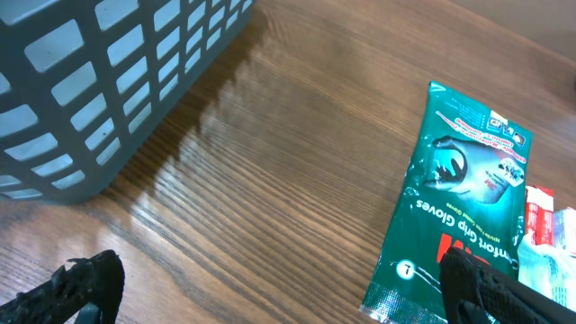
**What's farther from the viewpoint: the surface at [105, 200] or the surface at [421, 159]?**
The surface at [421, 159]

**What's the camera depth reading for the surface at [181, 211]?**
237 millimetres

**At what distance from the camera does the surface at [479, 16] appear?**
526 millimetres

